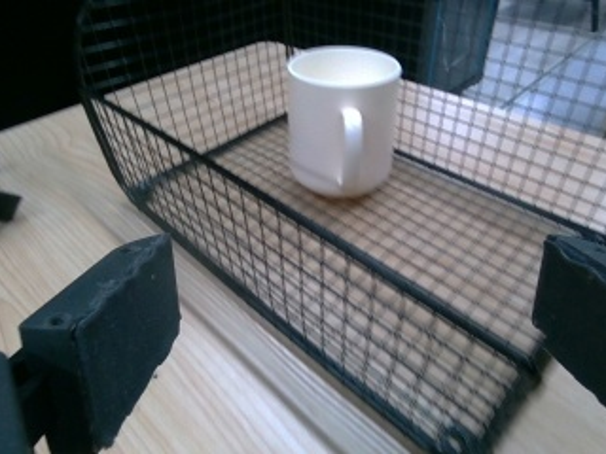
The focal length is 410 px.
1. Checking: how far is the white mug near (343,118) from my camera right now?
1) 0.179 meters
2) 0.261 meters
2) 0.261 meters
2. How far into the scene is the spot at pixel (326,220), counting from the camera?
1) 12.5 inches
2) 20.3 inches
1) 12.5 inches
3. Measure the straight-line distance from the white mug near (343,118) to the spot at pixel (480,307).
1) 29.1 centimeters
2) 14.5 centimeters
2) 14.5 centimeters
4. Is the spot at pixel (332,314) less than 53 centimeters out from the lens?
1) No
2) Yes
2) Yes
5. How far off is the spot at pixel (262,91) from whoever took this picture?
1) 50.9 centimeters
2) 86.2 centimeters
1) 50.9 centimeters
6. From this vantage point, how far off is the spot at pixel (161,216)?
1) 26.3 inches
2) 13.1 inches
2) 13.1 inches
